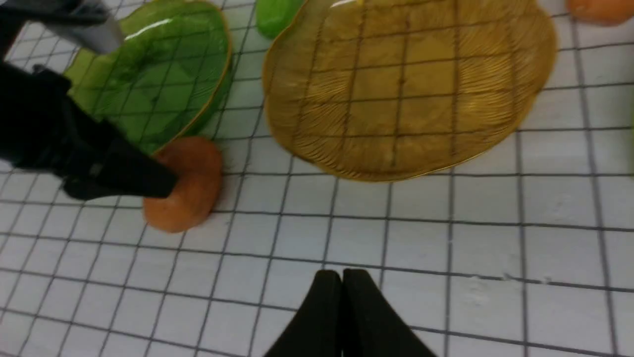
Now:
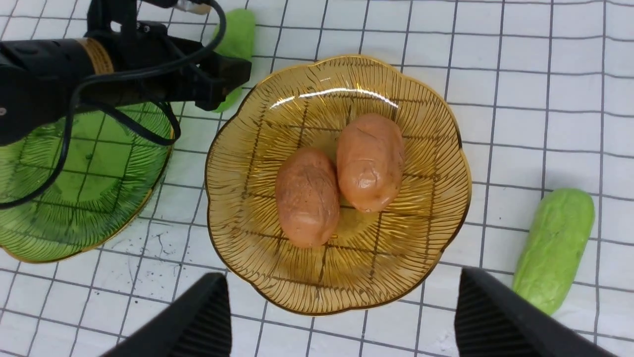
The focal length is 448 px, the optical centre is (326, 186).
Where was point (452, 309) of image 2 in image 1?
[564, 174]
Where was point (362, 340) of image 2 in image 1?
[451, 221]
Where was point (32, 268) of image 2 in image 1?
[94, 203]
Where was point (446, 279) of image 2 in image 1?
[549, 144]
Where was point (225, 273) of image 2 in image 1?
[287, 179]
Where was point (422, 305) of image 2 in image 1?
[521, 176]
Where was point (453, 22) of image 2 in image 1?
out of view
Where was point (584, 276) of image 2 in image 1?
out of view
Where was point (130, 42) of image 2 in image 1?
moved
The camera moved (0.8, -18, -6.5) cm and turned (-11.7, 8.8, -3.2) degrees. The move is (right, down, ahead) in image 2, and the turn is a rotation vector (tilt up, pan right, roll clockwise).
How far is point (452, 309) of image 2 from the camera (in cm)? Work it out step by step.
Same point in image 1: (564, 174)
Lens distortion: small
Corrected for the turn = (564, 174) rotated by (11.7, -8.8, 3.2) degrees = (489, 95)
Disparity in y = 95 − 309 = -214 px
Pixels from centre = 95 − 186 = -91 px
Depth = (focal length × move down − pixels from centre × move ahead) ÷ disparity = (448 × (-18) − (-91) × (-6.5)) ÷ (-214) = (-8064 − 591.5) ÷ (-214) = -8655.5 ÷ (-214) = 40.4 cm
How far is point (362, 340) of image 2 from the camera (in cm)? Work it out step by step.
Same point in image 1: (451, 221)
Lens distortion: small
Corrected for the turn = (451, 221) rotated by (11.7, -8.8, 3.2) degrees = (380, 134)
Disparity in y = 134 − 340 = -206 px
Pixels from centre = 134 − 186 = -52 px
Depth = (focal length × move down − pixels from centre × move ahead) ÷ disparity = (448 × (-18) − (-52) × (-6.5)) ÷ (-206) = (-8064 − 338) ÷ (-206) = -8402 ÷ (-206) = 40.8 cm
